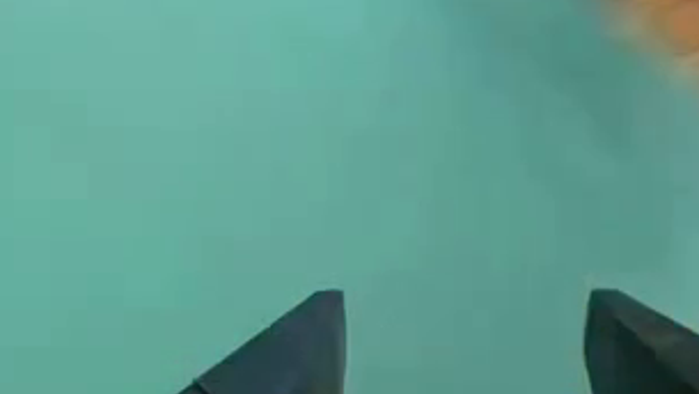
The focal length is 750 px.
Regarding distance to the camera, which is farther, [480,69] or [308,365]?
[480,69]

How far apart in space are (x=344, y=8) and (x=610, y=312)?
113mm

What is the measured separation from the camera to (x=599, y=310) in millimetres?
98

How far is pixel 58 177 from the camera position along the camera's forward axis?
17.2cm

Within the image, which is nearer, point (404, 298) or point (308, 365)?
point (308, 365)

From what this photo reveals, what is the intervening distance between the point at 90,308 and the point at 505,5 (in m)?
0.118

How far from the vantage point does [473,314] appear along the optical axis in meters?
0.157

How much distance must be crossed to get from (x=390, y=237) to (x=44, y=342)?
7.5 cm

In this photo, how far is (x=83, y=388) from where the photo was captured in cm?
15.7

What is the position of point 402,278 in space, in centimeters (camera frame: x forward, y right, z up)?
(16.0, 1.2, -1.8)

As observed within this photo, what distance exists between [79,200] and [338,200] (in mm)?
57

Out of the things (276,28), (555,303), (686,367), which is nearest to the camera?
(686,367)

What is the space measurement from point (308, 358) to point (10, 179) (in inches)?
4.58

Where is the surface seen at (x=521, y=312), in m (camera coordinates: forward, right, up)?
(0.156, 0.037, -0.025)

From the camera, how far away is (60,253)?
0.546 feet

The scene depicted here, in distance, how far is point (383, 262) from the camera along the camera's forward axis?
0.162m

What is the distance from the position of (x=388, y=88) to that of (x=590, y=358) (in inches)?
3.58

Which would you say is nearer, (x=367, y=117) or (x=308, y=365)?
(x=308, y=365)

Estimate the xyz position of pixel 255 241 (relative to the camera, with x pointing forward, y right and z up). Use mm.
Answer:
(165, -20, -10)

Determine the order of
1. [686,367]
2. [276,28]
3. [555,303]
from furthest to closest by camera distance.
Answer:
1. [276,28]
2. [555,303]
3. [686,367]

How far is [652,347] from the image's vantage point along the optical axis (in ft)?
0.269

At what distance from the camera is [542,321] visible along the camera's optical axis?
155 mm

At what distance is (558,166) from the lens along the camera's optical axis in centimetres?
16.7
